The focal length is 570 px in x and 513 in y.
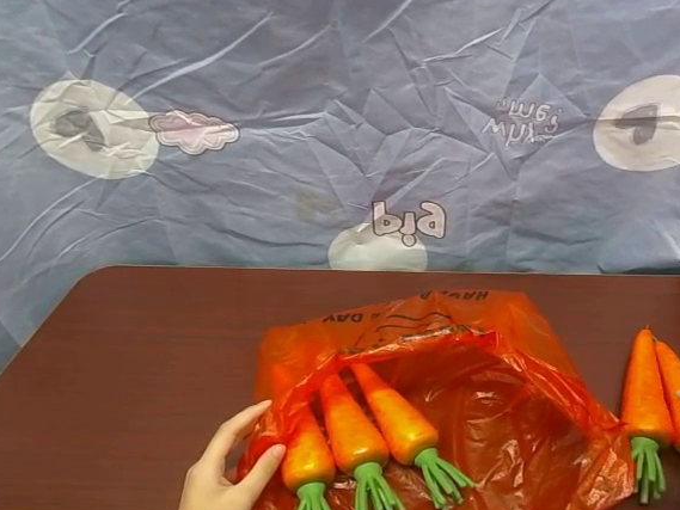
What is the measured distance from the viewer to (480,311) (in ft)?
1.75

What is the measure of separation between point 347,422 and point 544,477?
7.05 inches

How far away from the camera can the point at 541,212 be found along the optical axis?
0.69m

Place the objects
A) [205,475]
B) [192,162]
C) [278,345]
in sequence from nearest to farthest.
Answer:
[205,475]
[278,345]
[192,162]

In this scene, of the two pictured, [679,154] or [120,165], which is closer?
[679,154]

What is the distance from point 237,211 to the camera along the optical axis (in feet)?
2.49

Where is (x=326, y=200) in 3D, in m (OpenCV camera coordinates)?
(-0.015, -0.076, 0.727)

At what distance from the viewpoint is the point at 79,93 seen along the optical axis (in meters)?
0.66

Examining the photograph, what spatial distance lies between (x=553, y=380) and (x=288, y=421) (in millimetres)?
222

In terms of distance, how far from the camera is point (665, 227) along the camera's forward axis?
652 mm

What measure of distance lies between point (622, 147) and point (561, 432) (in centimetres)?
37.3

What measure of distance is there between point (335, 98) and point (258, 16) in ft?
0.38

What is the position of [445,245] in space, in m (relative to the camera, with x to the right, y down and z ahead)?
(0.143, -0.014, 0.752)

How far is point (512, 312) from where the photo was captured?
1.752 feet

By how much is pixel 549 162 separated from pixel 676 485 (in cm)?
40.2

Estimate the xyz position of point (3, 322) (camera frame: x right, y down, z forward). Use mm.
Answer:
(-374, 86, 714)

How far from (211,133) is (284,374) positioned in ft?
1.06

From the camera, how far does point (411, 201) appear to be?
71.0 cm

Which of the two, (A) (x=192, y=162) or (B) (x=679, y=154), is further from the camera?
(A) (x=192, y=162)

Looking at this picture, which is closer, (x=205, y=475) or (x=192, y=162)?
(x=205, y=475)

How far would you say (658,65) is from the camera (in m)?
0.54

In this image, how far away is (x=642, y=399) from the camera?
0.47m

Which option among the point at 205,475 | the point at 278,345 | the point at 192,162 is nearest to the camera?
the point at 205,475
